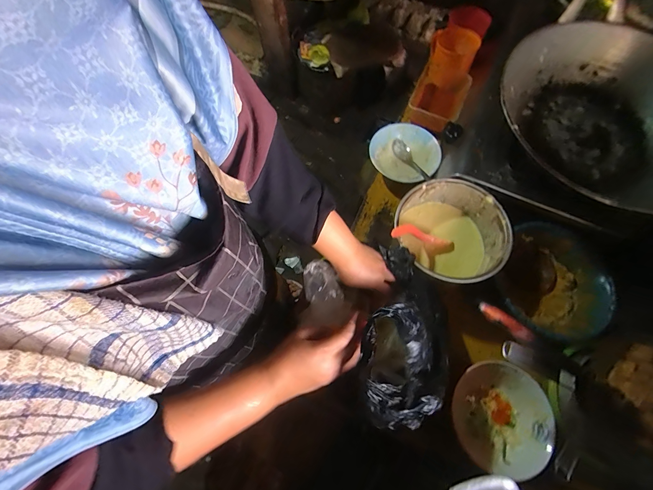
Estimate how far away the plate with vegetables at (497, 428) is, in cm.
51.0
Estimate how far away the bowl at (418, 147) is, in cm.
69.7
